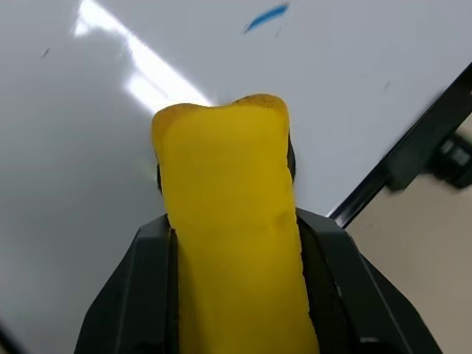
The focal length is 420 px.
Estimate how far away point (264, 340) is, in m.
0.07
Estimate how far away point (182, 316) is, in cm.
7.7
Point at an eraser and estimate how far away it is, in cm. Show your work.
Pixel: (240, 254)
Edges: (179, 262), (300, 249)
Size in the image = √((300 − 179)² + (262 − 249)²) = 122 px
True size ≈ 2.4 cm
Depth = focal length × true size ÷ size in the image = 420 × 2.4 ÷ 122 = 8.3 cm
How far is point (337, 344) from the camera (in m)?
0.07
